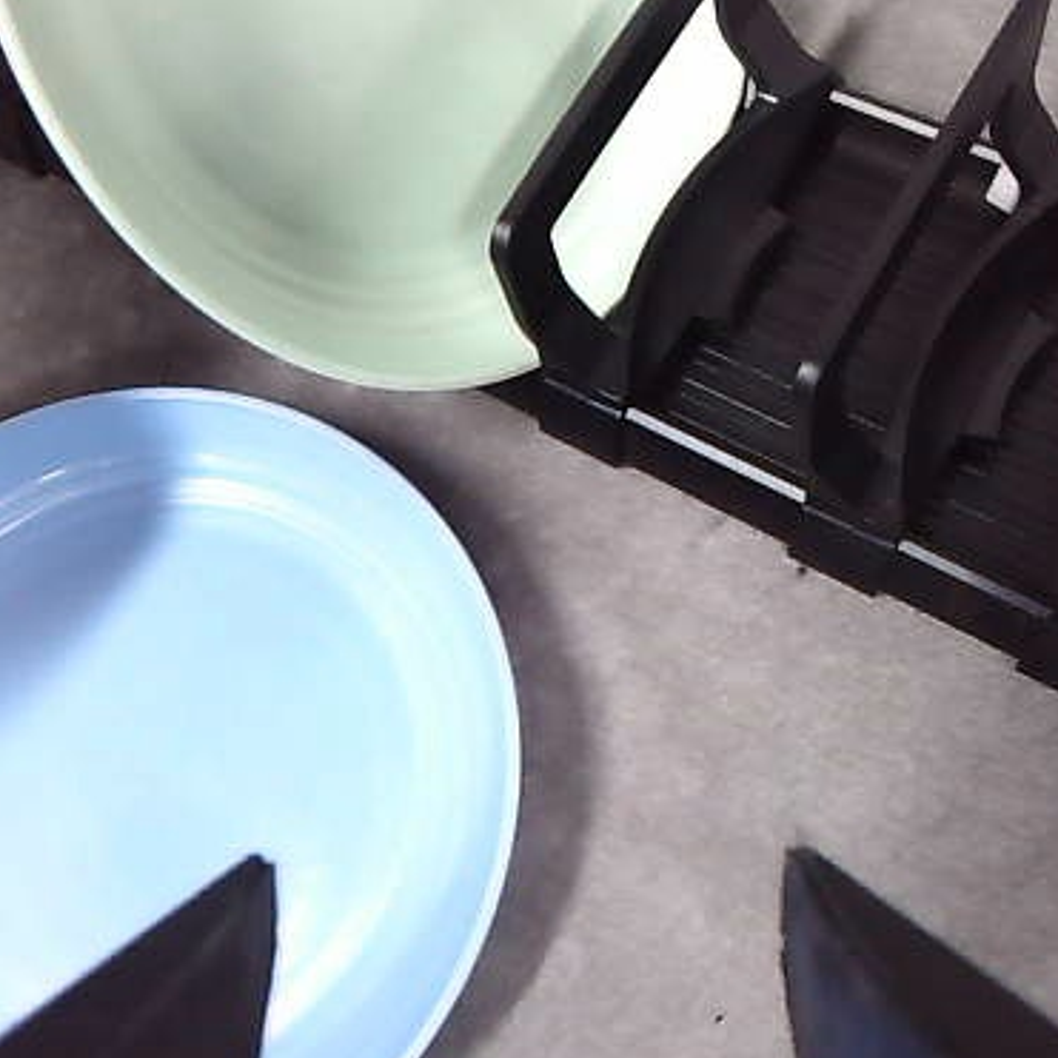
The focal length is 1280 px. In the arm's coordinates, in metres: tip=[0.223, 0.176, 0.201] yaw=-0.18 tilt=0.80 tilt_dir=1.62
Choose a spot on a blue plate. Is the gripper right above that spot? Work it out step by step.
Blue plate: pixel (152, 634)
Where the gripper would land: (700, 1032)
Error right in the picture ≈ -0.133 m
Error up in the picture ≈ 0.097 m
Picture right, in the arm's axes = (cos(yaw), sin(yaw)) = (cos(-0.18), sin(-0.18)) = (0.984, -0.179)
Picture up, in the arm's axes = (-sin(yaw), cos(yaw)) = (0.179, 0.984)
Move = error right × picture right + error up × picture up = -0.133 × (0.984, -0.179) + 0.097 × (0.179, 0.984) = (-0.114, 0.119) m
Goal = tip + move = (0.223, 0.176) + (-0.114, 0.119) = (0.109, 0.295) m
Length of the move = √((-0.114)² + 0.119²) = 0.165 m
Lined up (within 0.02 m)? 0.165 ≥ 0.02, so no
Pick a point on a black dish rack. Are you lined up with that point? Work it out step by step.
Black dish rack: pixel (1053, 412)
Where the gripper would land: (700, 1032)
Error right in the picture ≈ 0.091 m
Error up in the picture ≈ 0.141 m
Picture right, in the arm's axes = (cos(yaw), sin(yaw)) = (cos(-0.18), sin(-0.18)) = (0.984, -0.179)
Picture up, in the arm's axes = (-sin(yaw), cos(yaw)) = (0.179, 0.984)
Move = error right × picture right + error up × picture up = 0.091 × (0.984, -0.179) + 0.141 × (0.179, 0.984) = (0.115, 0.122) m
Goal = tip + move = (0.223, 0.176) + (0.115, 0.122) = (0.338, 0.298) m
Length of the move = √(0.115² + 0.122²) = 0.168 m
Lined up (within 0.02 m)? 0.168 ≥ 0.02, so no
